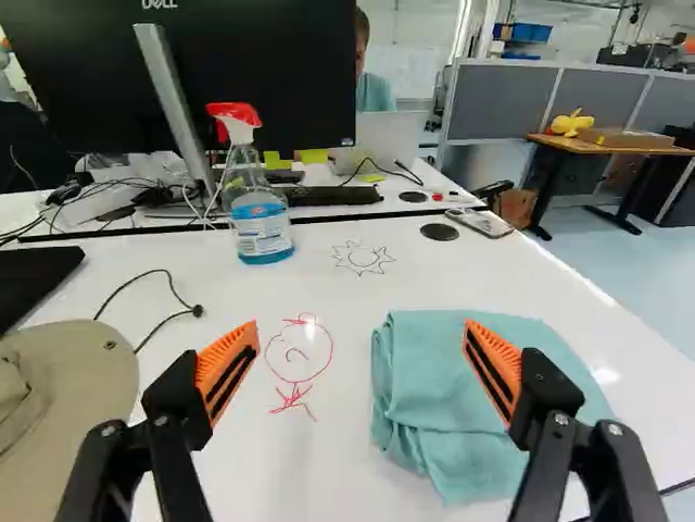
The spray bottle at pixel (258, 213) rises 25.5 cm from the work surface.
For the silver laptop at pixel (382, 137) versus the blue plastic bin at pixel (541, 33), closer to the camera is the silver laptop.
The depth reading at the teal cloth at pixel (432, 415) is 25.1 cm.
